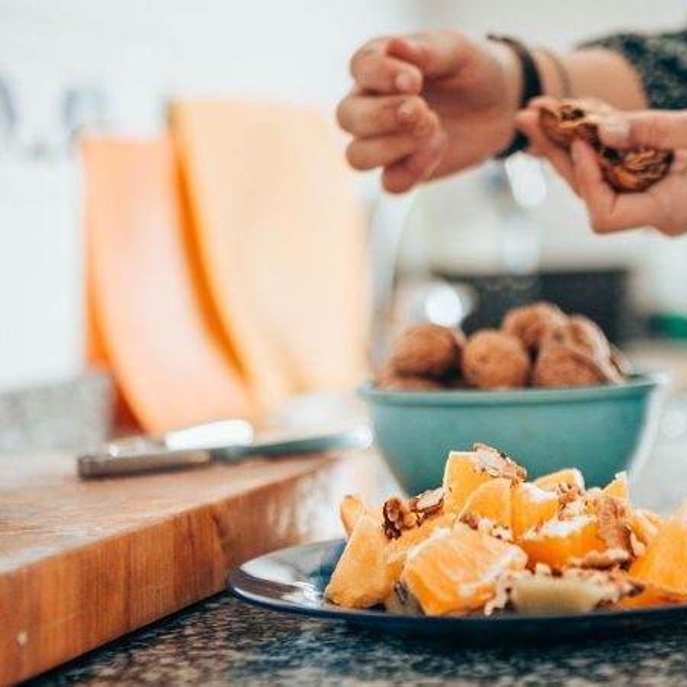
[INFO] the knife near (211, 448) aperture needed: 23 millimeters
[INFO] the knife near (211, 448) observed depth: 1097 millimeters
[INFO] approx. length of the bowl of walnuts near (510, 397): 164 millimeters
